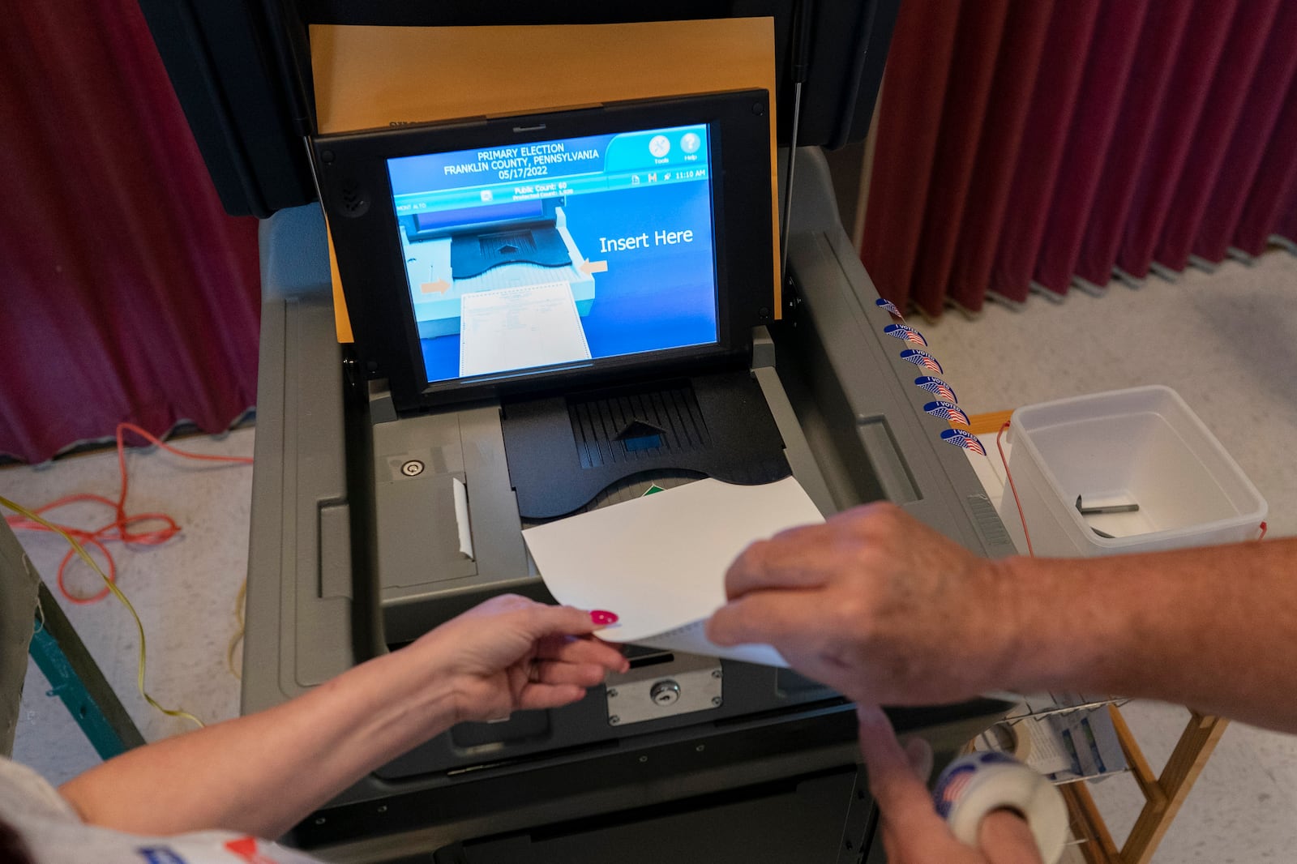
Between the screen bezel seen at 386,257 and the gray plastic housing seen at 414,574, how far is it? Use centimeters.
Around 24.3 centimeters, point to point.
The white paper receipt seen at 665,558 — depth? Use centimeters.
The camera is 94.7 centimeters from the white paper receipt seen at 665,558.
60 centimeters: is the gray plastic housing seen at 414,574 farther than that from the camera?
yes
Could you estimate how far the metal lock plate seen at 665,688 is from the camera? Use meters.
It's about 0.920 meters away.
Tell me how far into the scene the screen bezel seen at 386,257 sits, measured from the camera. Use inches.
Approximately 38.8 inches.
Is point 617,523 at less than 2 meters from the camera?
yes
